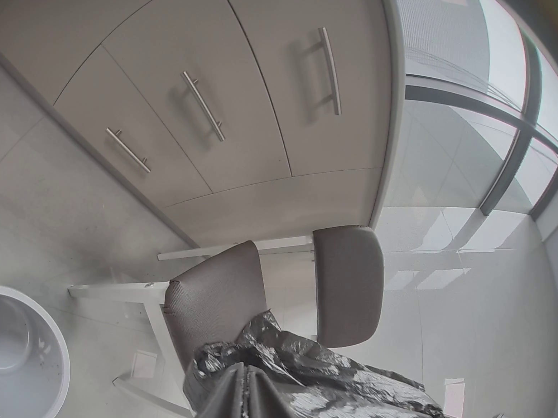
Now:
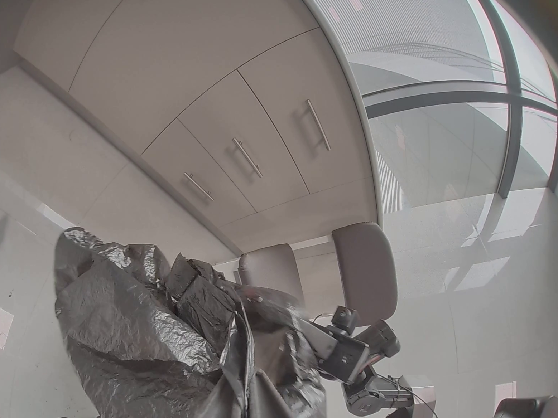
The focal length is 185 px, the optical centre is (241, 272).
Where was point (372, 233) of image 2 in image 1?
[365, 242]
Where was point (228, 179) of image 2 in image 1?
[172, 141]
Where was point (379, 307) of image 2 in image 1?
[360, 325]
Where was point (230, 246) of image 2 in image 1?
[179, 232]
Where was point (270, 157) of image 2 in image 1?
[241, 110]
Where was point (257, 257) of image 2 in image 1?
[201, 282]
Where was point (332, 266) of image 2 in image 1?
[301, 264]
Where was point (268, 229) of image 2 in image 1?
[227, 217]
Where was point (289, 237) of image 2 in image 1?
[254, 230]
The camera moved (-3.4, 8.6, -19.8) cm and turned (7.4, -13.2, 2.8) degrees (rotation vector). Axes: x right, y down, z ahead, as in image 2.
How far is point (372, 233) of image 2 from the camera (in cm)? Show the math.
Same point in image 1: (365, 242)
Lens distortion: too large to triangulate
Depth by eye ≈ 55.9 cm
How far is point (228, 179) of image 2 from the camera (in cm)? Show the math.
Same point in image 1: (172, 141)
Lens distortion: too large to triangulate
Depth by eye ≈ 61.5 cm
